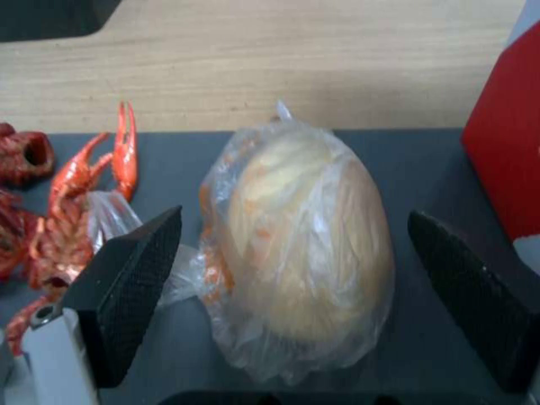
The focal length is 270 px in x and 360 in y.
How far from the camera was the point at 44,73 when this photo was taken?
0.938ft

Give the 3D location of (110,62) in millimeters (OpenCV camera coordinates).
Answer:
(-173, -114, 293)

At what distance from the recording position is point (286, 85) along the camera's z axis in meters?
0.246

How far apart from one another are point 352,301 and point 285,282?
0.024m

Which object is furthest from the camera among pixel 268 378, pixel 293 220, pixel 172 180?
pixel 172 180

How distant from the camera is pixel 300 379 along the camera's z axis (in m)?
0.115

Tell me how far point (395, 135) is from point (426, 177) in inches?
1.40

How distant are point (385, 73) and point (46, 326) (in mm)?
267

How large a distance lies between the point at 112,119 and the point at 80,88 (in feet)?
0.224

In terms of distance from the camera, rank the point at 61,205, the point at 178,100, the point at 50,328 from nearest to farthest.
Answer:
the point at 50,328 → the point at 61,205 → the point at 178,100

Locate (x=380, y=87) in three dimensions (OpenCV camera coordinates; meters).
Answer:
(0.096, -0.075, 0.236)

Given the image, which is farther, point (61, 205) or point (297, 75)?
point (297, 75)

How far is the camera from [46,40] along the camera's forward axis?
329 mm

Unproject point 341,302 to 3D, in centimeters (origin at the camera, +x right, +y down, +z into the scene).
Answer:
(2.5, 2.6, 9.5)

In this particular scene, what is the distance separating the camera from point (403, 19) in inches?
12.17

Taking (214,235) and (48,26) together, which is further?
(48,26)

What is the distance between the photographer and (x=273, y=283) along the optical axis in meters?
0.096

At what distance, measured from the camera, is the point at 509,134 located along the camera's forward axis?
5.33 inches

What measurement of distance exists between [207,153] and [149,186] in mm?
44

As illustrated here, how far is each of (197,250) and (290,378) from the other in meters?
0.074

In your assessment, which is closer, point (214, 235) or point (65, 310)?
point (65, 310)

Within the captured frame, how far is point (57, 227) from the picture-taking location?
0.136 meters

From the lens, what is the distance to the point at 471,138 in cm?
17.1
